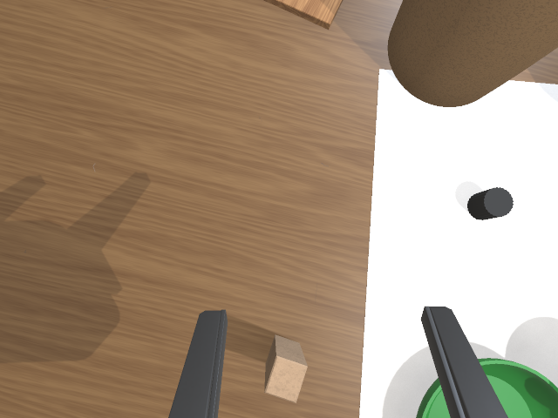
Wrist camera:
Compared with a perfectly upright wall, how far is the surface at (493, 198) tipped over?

90 deg

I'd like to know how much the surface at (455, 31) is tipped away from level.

89 deg

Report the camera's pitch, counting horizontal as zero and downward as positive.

83 deg

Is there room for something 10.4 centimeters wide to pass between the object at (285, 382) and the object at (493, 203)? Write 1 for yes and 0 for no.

1

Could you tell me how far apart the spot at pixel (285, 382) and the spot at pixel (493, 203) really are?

19.4 centimeters

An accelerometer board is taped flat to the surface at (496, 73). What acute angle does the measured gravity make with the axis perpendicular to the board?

88 deg

